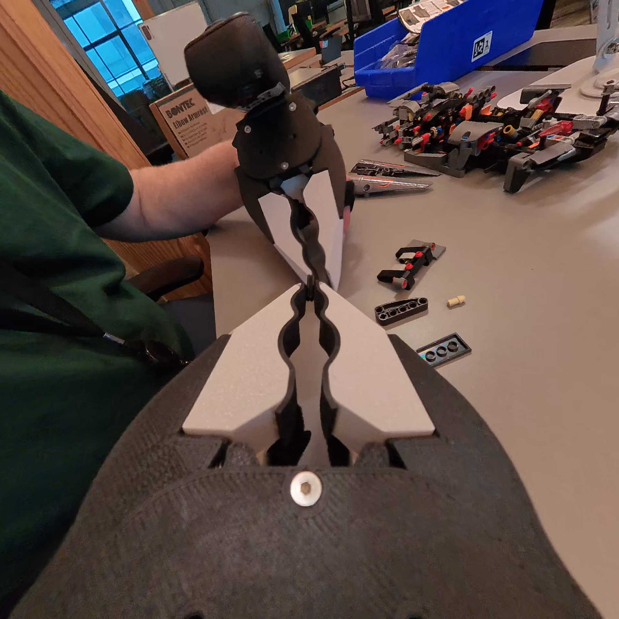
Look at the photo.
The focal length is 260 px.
* **pixel (215, 434)-the large part-built model located at (502, 134) closer to camera:** pixel (215, 434)
* **the blue bin located at (452, 43) depth (from camera) (millimetres):** 451
* **depth at pixel (555, 353) (millimetres):** 155
* **estimated 3D distance, the blue bin located at (452, 43) to the large part-built model located at (502, 134) (millimetres):** 334
* **greater camera distance (pixel (167, 14), pixel (235, 330)):** pixel (167, 14)
* **pixel (555, 353) to pixel (167, 14) dist (millimetres):** 5172
